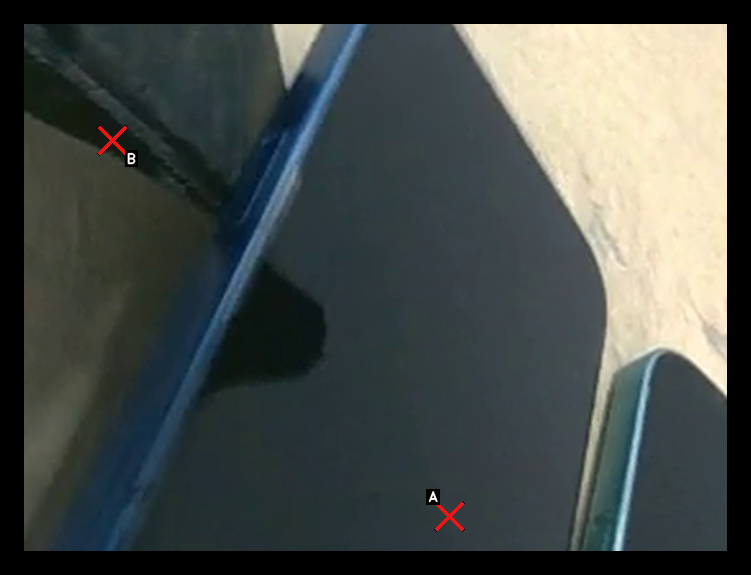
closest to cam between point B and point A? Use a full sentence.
Comparing point B and point A, the smaller distance from the camera belongs to point B.
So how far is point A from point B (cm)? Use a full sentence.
The segment joining point A and point B has a length of 6 cm.
